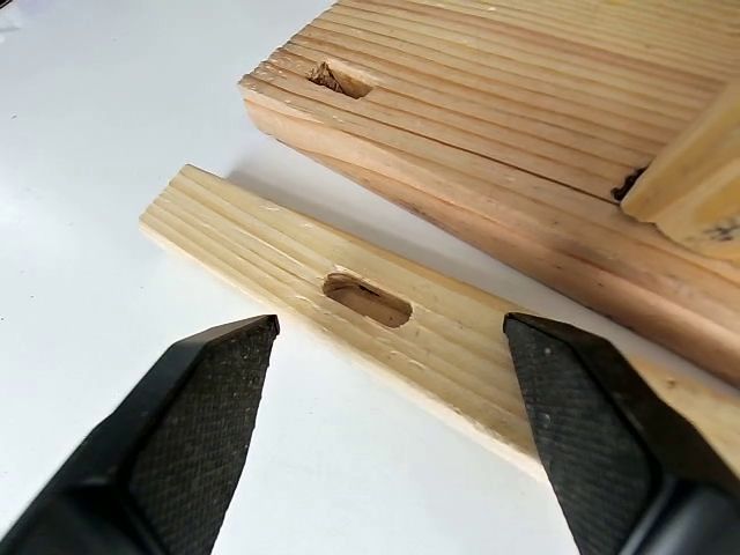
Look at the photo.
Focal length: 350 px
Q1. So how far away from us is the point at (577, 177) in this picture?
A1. 115 millimetres

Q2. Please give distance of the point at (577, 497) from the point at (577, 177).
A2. 96 millimetres

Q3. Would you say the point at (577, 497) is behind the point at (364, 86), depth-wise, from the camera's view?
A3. Nope

